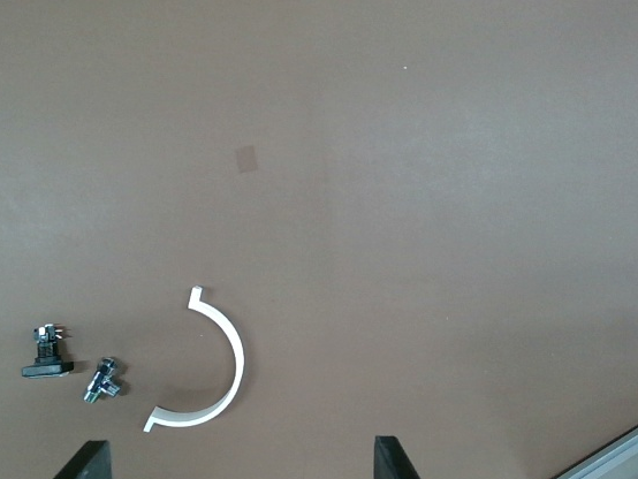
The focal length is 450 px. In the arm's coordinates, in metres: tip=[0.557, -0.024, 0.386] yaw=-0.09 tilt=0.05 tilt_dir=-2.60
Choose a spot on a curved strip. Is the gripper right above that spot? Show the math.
Curved strip: at (166, 418)
Where the gripper would land: (276, 294)
Gap right in the picture ≈ -0.143 m
Gap up in the picture ≈ -0.153 m
Picture right, in the arm's axes = (cos(yaw), sin(yaw)) = (cos(-0.09), sin(-0.09)) = (0.996, -0.090)
Picture up, in the arm's axes = (-sin(yaw), cos(yaw)) = (0.090, 0.996)
Move = gap right × picture right + gap up × picture up = -0.143 × (0.996, -0.090) + (-0.153) × (0.090, 0.996) = (-0.156, -0.140) m
Target = tip + move = (0.557, -0.024) + (-0.156, -0.140) = (0.401, -0.164) m
Distance to move = √((-0.156)² + (-0.140)²) = 0.210 m
Lined up (within 0.02 m)? 0.210 ≥ 0.02, so no
